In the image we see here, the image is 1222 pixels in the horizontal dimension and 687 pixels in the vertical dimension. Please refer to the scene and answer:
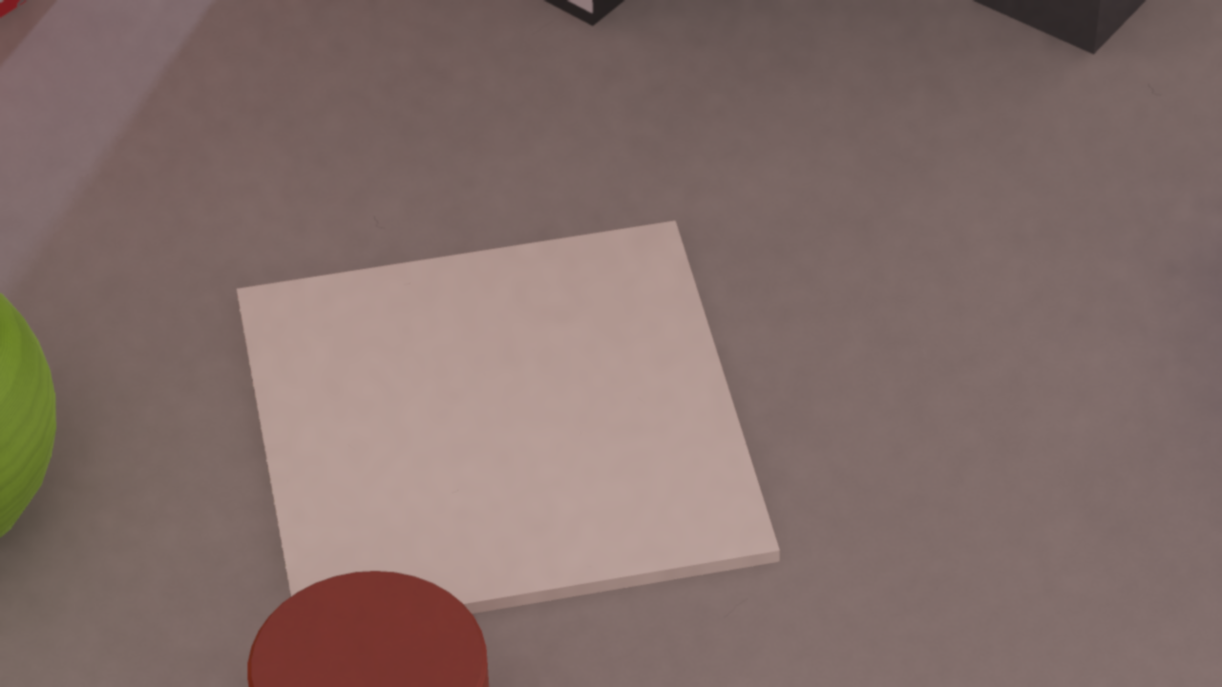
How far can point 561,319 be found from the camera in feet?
2.51

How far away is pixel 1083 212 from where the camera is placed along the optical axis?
79.4 centimetres

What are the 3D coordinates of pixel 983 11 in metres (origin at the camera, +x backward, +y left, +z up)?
(-0.846, -0.096, 0.086)

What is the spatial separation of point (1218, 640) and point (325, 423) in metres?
0.20

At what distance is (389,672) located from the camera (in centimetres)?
64.7

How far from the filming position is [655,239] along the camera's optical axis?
784 mm

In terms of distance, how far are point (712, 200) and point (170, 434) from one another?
0.480ft

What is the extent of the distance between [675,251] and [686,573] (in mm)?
98

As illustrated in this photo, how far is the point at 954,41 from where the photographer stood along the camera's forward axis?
0.84 m

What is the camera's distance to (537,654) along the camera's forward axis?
70.2 centimetres

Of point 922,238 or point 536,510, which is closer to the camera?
point 536,510

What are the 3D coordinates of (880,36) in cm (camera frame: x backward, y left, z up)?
(-84.0, -6.9, 7.9)

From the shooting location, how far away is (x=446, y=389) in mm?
751

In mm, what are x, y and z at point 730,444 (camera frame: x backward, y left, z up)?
(-738, -27, -23)

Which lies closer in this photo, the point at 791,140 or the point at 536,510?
the point at 536,510

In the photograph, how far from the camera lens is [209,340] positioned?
0.77m

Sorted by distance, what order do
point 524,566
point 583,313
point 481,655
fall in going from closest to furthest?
point 481,655 → point 524,566 → point 583,313

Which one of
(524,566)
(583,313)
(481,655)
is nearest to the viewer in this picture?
(481,655)

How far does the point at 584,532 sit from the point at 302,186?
136 millimetres

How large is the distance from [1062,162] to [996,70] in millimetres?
37

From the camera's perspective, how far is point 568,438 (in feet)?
2.43

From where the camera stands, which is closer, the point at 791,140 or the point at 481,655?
the point at 481,655
